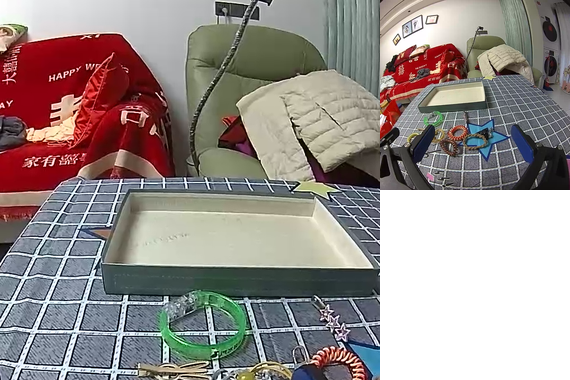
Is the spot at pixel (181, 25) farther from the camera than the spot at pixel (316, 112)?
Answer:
yes
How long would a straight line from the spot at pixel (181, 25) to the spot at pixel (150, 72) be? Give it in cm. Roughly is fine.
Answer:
36 cm or so.
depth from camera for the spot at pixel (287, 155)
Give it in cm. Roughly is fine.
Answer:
Depth: 91 cm.
